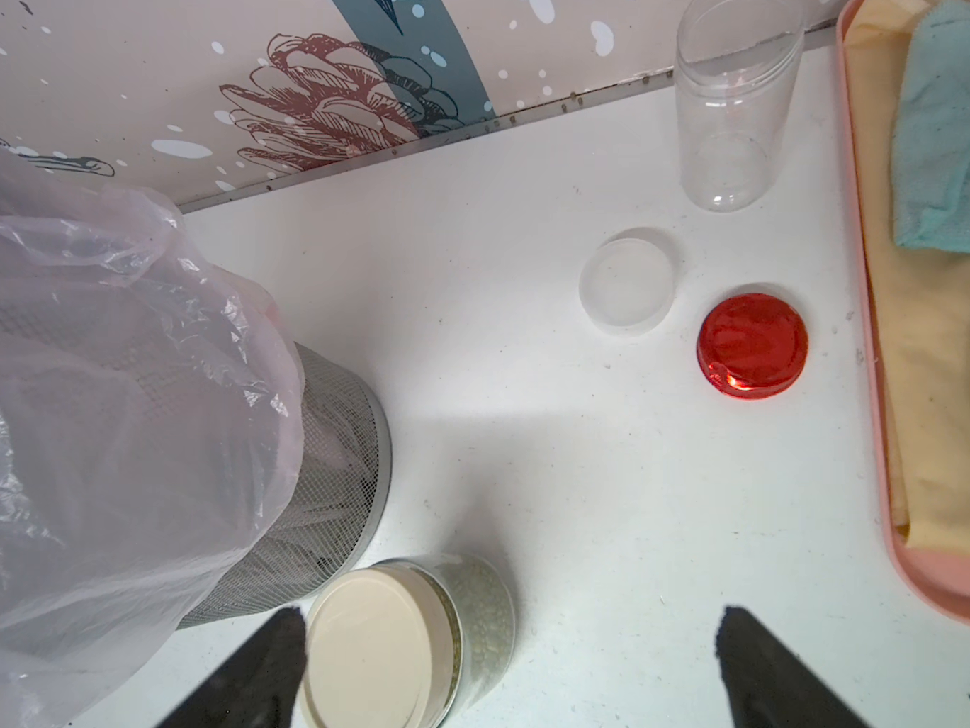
(1) Which side of the fingers is the shiny red round lid at (x=754, y=346) on, and how far over?
Solution: 15.4 cm to the right
(2) Would the shiny red round lid at (x=754, y=346) remain out ahead of the end effector after it moves 9 cm forward?
Solution: Yes
